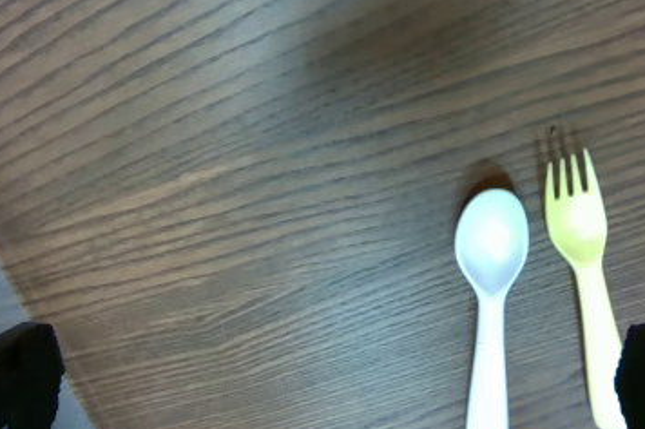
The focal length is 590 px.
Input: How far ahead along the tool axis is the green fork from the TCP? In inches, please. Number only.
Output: 6.0
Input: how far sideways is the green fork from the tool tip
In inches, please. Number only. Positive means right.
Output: 4.2
